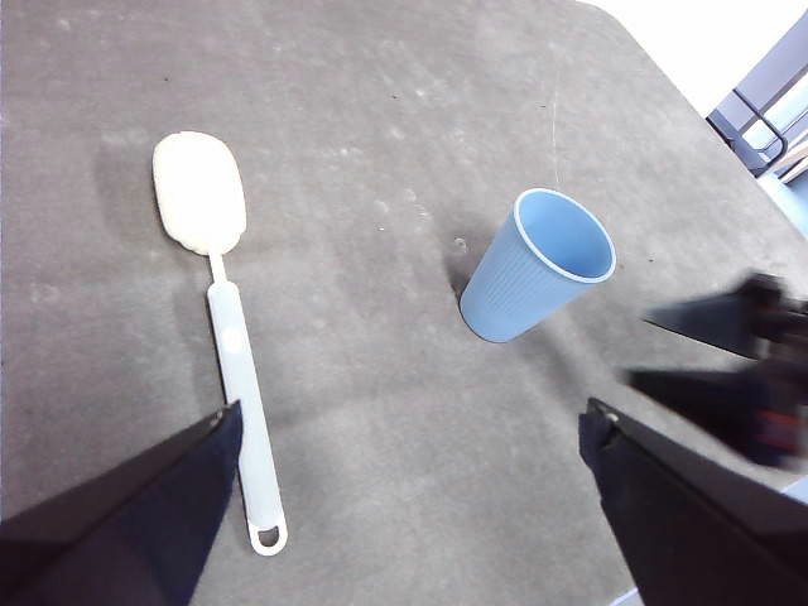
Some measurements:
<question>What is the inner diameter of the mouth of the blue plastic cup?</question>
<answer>2.8 inches.</answer>
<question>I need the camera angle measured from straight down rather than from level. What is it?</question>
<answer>43°.</answer>
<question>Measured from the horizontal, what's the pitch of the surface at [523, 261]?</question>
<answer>82°.</answer>
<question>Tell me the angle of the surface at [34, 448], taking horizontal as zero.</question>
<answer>0°.</answer>
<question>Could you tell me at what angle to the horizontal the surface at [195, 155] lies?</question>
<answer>10°.</answer>
